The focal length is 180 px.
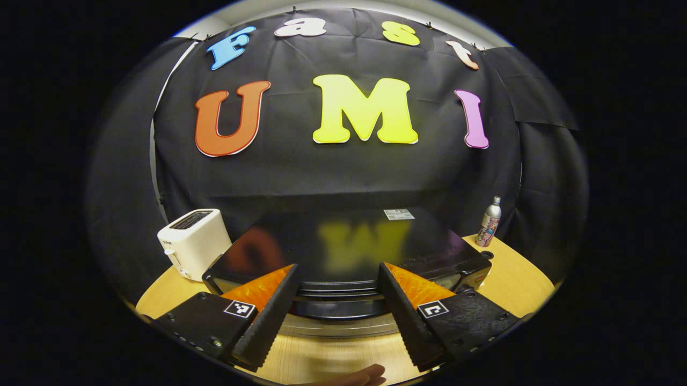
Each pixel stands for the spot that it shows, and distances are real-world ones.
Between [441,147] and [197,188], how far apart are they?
879 mm

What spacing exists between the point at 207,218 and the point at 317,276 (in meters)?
0.37

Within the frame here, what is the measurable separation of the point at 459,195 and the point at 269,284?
64.8 cm

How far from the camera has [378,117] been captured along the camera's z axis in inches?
18.25

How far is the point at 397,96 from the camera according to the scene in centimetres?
45.5

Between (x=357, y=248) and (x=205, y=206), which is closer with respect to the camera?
(x=357, y=248)

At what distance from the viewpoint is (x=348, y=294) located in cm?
12.5

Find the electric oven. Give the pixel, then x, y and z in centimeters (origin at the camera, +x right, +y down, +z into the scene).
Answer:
(349, 251), at (0.9, 7.2, 18.6)

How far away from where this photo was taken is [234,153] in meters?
0.45

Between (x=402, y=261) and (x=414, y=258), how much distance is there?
0.59 inches

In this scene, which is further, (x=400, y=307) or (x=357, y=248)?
(x=357, y=248)

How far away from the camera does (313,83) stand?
436 millimetres

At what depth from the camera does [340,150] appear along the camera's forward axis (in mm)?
476

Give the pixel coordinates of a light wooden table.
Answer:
(515, 279)

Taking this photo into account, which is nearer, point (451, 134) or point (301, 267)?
point (301, 267)

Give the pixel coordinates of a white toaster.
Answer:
[192,241]

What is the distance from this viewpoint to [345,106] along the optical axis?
0.45m

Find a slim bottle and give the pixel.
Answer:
(490, 223)

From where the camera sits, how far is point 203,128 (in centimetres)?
41.5

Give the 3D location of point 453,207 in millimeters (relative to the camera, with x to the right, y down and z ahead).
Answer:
(415, 45, 533)

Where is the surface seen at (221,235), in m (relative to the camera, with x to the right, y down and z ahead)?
(-0.340, 0.127, 0.393)
